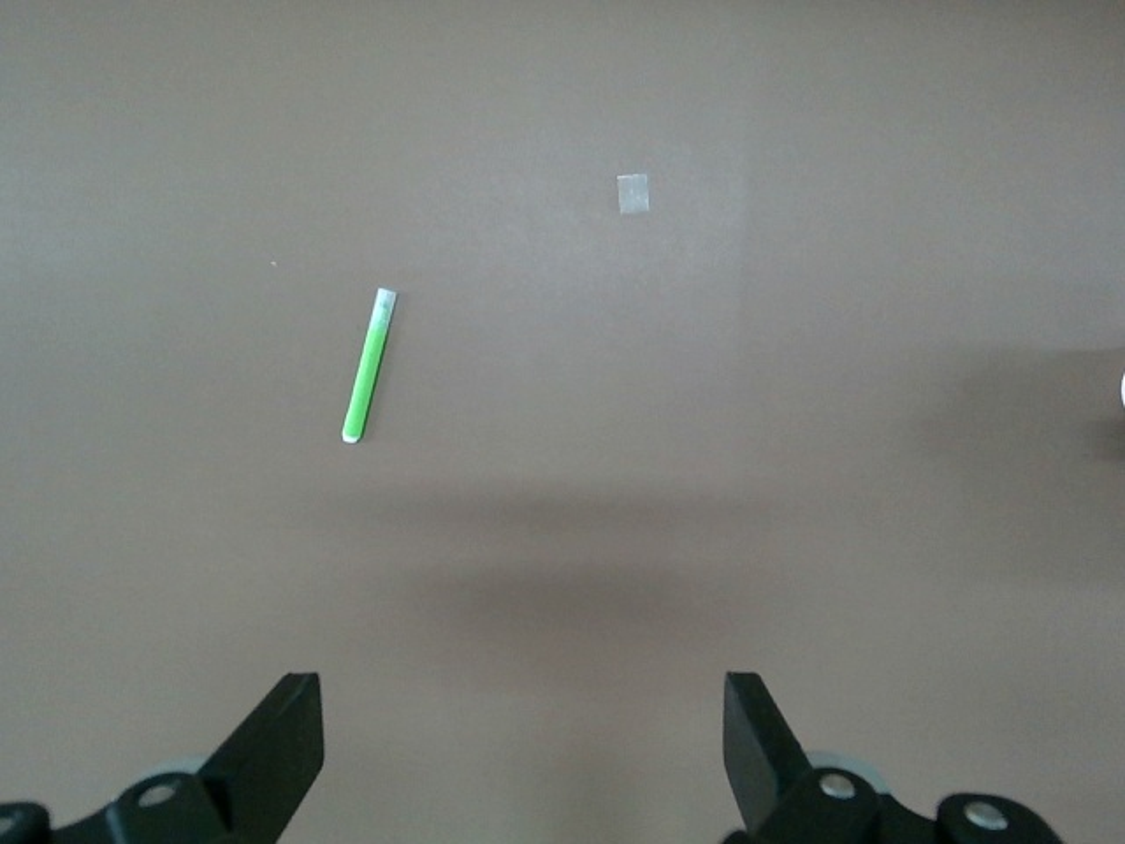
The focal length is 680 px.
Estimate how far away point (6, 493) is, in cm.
59.3
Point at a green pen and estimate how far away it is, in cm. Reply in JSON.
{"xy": [366, 368], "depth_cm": 56.2}
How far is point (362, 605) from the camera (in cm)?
59.7
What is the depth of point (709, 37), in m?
0.53
